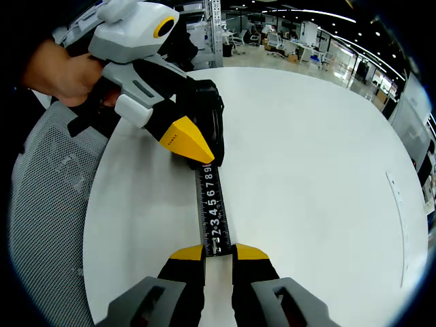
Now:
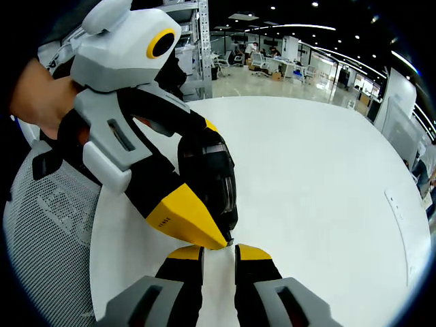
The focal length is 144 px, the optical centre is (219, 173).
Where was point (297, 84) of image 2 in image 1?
[313, 69]
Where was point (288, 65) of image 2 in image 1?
[305, 49]
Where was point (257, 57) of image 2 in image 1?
[274, 38]
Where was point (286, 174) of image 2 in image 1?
[280, 129]
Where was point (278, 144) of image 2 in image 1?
[277, 105]
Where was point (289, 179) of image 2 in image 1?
[283, 133]
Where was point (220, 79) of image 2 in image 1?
[234, 56]
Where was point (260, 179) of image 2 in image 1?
[254, 129]
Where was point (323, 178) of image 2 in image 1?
[319, 139]
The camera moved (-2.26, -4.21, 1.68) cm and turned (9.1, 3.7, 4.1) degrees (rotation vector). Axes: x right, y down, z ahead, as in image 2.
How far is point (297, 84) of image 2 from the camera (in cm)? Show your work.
In image 1: (313, 69)
Lens distortion: too large to triangulate
Estimated depth ≈ 310.1 cm
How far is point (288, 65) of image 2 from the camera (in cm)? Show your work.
In image 1: (305, 49)
Lens distortion: too large to triangulate
Estimated depth ≈ 290.3 cm
